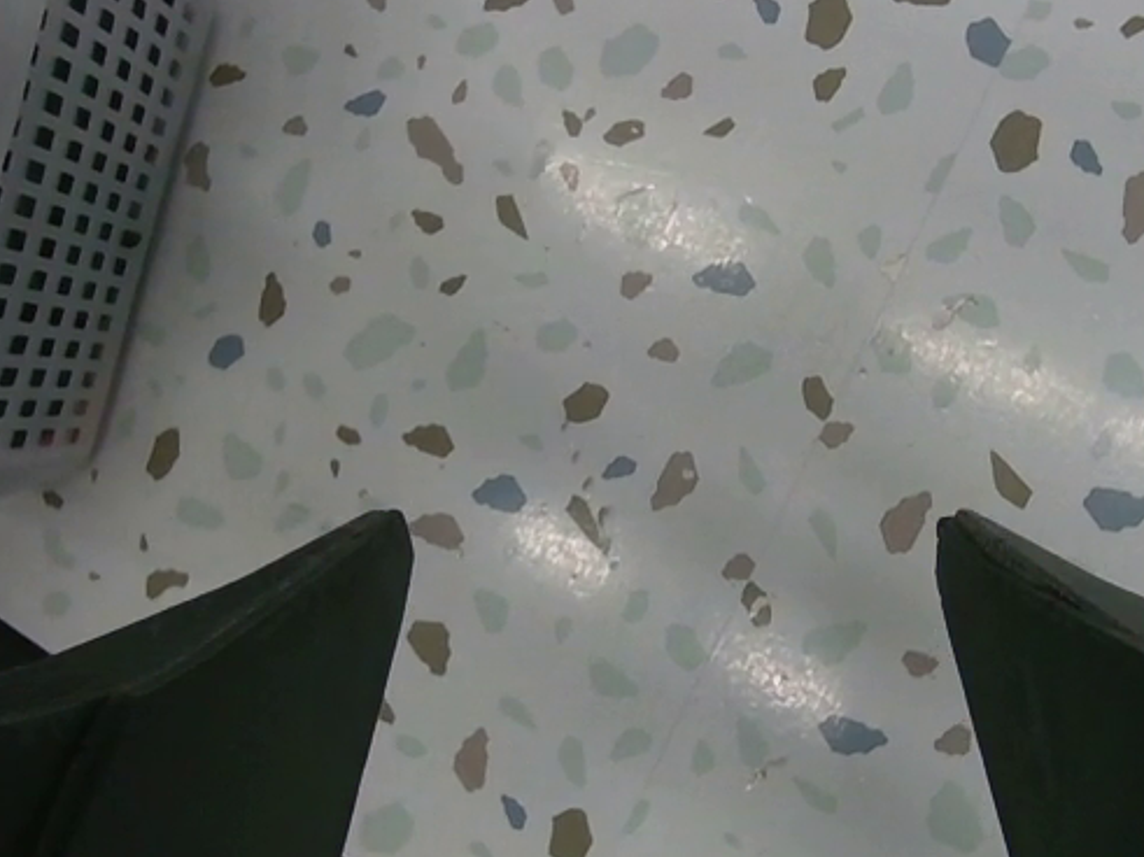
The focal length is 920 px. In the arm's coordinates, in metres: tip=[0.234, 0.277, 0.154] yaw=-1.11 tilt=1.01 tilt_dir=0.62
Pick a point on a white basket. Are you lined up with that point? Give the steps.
White basket: at (52, 243)
Going straight down, the gripper lands at: (781, 529)
Offset right in the picture ≈ -0.220 m
Offset up in the picture ≈ 0.088 m
Picture right, in the arm's axes = (cos(yaw), sin(yaw)) = (cos(-1.11), sin(-1.11)) = (0.445, -0.896)
Picture up, in the arm's axes = (-sin(yaw), cos(yaw)) = (0.896, 0.445)
Move = offset right · picture right + offset up · picture up = -0.220 · (0.445, -0.896) + 0.088 · (0.896, 0.445) = (-0.019, 0.236) m
Goal = tip + move = (0.234, 0.277) + (-0.019, 0.236) = (0.215, 0.513) m
Distance to move = √((-0.019)² + 0.236²) = 0.237 m
Lined up (within 0.02 m)? 0.237 ≥ 0.02, so no
